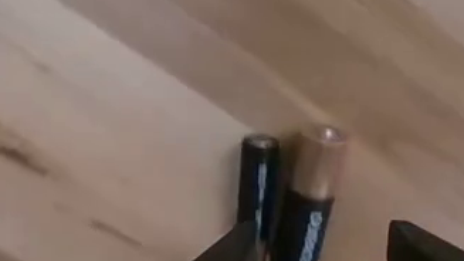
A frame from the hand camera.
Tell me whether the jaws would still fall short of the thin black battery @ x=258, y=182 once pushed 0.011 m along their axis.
yes

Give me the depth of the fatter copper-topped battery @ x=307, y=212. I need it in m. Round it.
0.13 m

